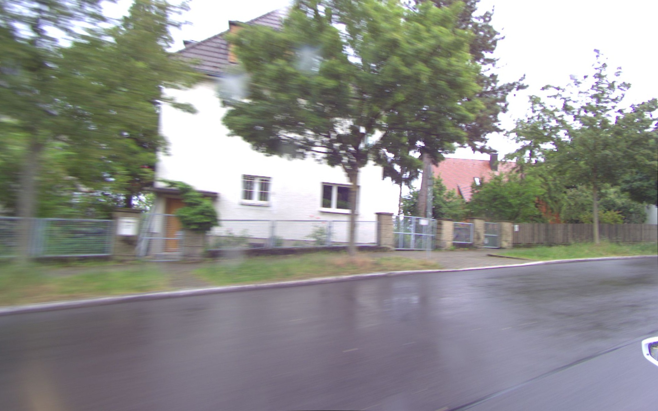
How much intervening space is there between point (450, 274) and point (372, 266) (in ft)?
6.53

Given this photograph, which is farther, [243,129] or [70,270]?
[70,270]

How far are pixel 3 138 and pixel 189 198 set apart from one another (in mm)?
4761

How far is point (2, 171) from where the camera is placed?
28.2 ft

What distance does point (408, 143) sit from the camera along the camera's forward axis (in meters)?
10.6

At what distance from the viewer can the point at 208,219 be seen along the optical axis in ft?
34.8

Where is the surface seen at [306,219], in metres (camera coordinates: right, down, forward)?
(-0.93, 0.39, 12.49)

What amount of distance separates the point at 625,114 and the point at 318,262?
12.7 metres

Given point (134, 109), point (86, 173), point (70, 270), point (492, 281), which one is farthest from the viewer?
point (492, 281)

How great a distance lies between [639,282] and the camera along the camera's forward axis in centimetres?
762

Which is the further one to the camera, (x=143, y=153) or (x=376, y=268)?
(x=143, y=153)

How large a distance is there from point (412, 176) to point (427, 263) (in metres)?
14.1

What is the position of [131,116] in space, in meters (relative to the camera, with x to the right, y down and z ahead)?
(-3.75, -1.65, 6.32)

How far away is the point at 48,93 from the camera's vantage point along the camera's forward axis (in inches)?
243

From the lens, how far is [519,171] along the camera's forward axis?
838 inches

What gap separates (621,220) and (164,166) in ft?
79.9

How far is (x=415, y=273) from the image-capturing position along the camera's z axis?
871 cm

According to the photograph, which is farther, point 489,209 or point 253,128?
point 489,209

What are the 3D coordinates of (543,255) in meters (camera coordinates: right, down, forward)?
(7.57, 1.63, 12.05)

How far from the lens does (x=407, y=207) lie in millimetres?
29007

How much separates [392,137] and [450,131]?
7.77 ft

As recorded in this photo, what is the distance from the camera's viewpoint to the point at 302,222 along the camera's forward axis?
1477 cm

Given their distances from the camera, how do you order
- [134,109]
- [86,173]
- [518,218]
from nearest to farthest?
[134,109]
[86,173]
[518,218]
